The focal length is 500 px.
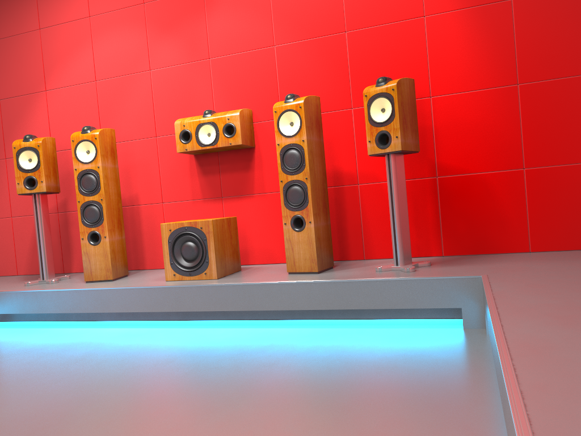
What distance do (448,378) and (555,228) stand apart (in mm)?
1625

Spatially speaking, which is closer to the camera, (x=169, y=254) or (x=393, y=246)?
(x=393, y=246)

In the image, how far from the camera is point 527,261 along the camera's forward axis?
8.71ft

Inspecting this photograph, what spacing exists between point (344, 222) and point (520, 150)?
1.15 meters

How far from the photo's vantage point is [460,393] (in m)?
1.64

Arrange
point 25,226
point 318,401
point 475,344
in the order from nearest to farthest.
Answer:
point 318,401
point 475,344
point 25,226

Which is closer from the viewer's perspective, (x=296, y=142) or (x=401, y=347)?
(x=401, y=347)

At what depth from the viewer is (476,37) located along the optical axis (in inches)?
120

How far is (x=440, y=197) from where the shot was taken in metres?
3.16

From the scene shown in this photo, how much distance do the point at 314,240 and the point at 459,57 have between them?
1445mm

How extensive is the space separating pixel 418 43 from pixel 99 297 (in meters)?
2.52

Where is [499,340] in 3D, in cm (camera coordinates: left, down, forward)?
(-56, 33, 135)

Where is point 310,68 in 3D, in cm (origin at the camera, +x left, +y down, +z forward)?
(-14, -100, 338)

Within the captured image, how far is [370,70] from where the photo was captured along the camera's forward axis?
3.25 metres

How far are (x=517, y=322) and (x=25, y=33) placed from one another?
4300 millimetres

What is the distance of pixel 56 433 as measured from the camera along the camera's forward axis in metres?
1.60

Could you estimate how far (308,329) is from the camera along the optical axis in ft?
8.64

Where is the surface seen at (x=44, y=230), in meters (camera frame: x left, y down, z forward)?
(1.75, 0.09, 3.59)

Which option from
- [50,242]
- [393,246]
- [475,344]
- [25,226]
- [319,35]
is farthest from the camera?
[25,226]

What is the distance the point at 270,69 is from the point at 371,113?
1.04 metres

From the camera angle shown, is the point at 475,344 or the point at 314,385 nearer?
the point at 314,385

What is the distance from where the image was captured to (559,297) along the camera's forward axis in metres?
1.78

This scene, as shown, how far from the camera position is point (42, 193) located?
3.61m
